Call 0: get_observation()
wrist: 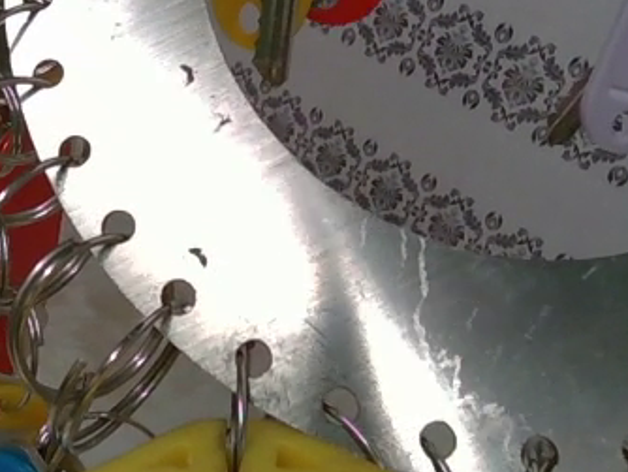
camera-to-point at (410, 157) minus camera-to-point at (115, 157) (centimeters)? 52.6 cm
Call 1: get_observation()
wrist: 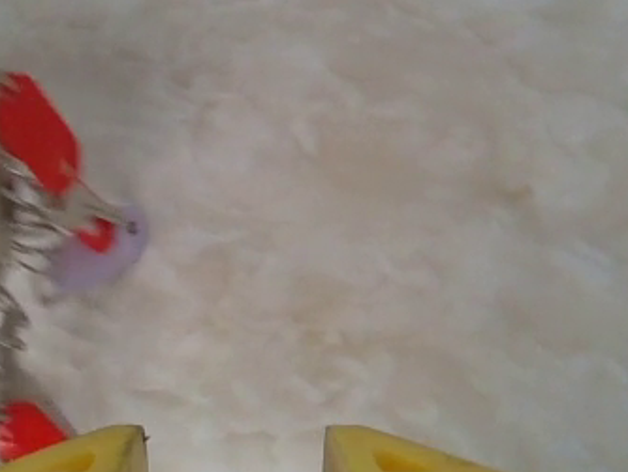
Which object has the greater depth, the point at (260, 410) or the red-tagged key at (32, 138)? the point at (260, 410)
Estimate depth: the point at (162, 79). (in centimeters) 33.7 cm
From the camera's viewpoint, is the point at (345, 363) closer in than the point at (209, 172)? yes
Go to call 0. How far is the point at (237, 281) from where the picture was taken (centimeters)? 10.1 cm
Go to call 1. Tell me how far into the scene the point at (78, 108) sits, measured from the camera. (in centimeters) 33.9 cm
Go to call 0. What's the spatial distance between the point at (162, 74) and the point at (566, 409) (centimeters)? 7.1 cm
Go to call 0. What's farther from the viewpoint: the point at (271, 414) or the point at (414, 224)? the point at (414, 224)
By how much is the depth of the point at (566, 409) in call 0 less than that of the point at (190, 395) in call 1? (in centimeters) 16.6 cm
